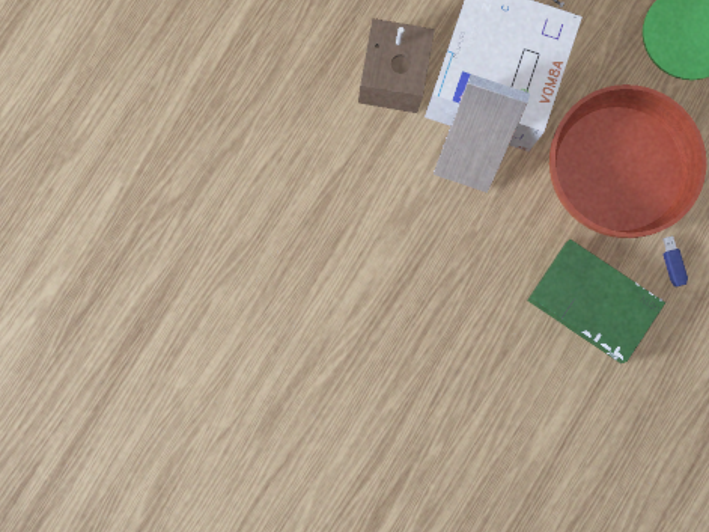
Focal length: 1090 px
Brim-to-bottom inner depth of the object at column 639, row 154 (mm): 30
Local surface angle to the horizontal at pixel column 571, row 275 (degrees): 0
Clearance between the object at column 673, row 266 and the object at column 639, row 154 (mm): 11
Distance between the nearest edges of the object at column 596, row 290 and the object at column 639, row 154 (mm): 16
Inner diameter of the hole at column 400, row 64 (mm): 17
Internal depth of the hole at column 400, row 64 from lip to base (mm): 5
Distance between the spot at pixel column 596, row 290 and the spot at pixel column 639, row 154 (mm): 132
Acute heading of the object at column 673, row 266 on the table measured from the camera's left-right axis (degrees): 76
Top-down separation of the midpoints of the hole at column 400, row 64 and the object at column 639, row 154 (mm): 212
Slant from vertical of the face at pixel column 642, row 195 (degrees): 90
